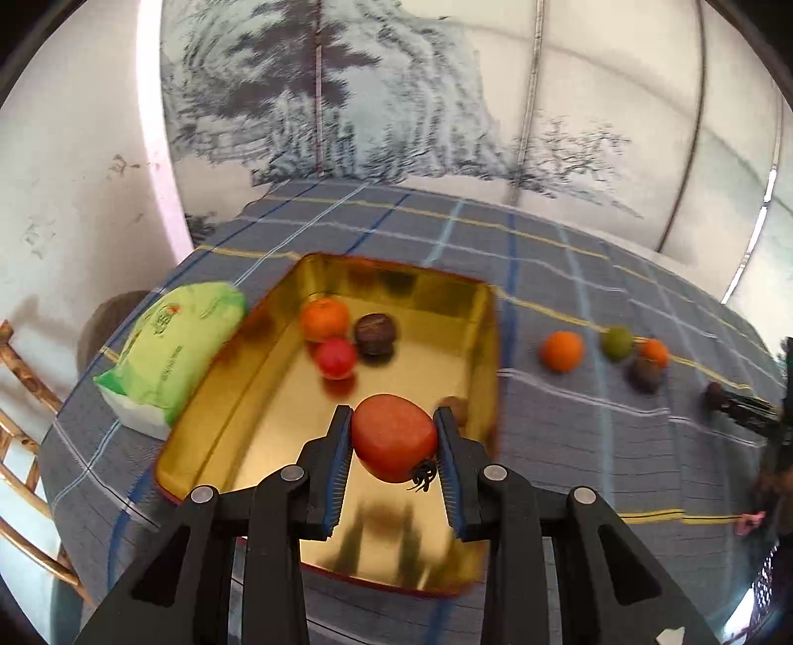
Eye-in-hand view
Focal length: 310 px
Width across the dark brown fruit @ column 375, row 330, please. Answer in cm. Digits only. 3.4
Tell me the distance from the viewpoint to the orange-red fruit @ column 563, row 350. Answer in cm. Digits only. 23.2
Can you tell how far the dark brown fruit @ column 375, row 330 is from the camera? Answer in cm. Digits only. 24.3
Find the depth of the red tomato @ column 395, row 435. Answer in cm. Digits only. 9.8
I'd like to know the distance between the orange-red fruit @ column 563, row 350 and the red tomato @ column 395, row 435. Answer in cm. Digits only. 19.8
